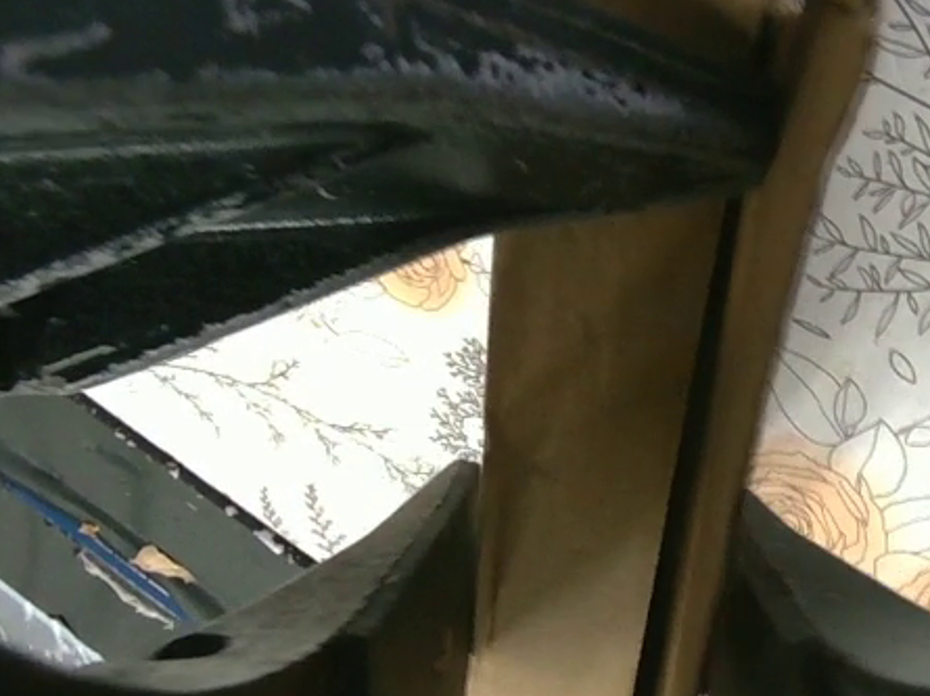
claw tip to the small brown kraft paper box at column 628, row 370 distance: 5 cm.
